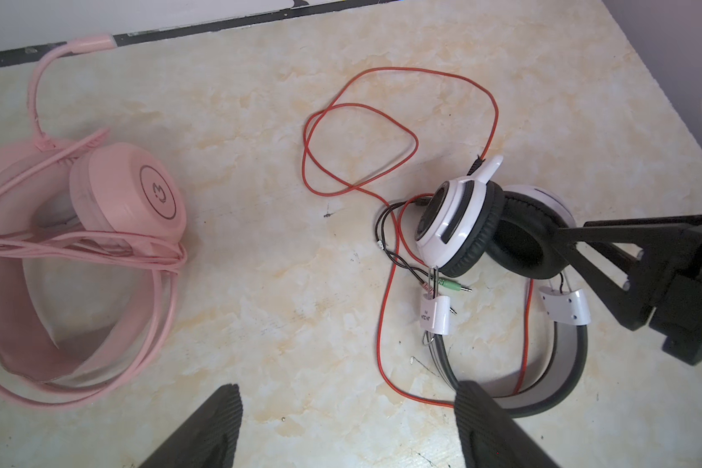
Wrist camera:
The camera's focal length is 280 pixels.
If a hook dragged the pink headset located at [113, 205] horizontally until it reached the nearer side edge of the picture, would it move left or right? Left.
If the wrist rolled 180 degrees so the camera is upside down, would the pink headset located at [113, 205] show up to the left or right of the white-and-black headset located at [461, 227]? Right.
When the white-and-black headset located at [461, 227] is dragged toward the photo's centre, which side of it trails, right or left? Right.
